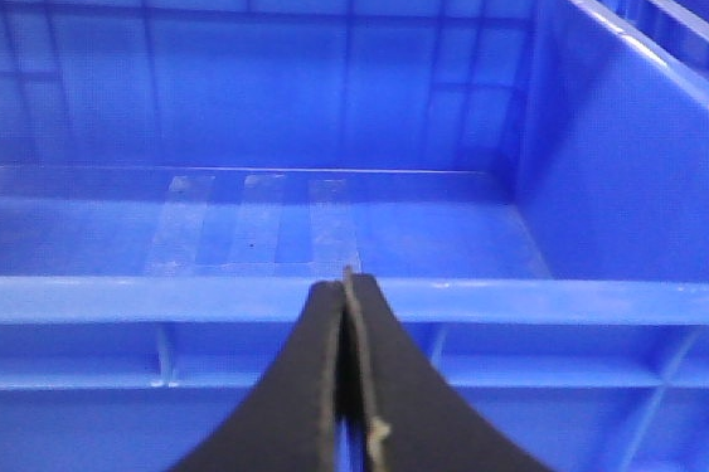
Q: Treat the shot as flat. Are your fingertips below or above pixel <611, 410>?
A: above
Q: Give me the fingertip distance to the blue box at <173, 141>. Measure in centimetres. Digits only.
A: 37.9
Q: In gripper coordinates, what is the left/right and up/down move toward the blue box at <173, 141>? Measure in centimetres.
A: left: 12.7 / down: 8.5
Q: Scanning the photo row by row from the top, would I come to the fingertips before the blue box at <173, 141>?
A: no
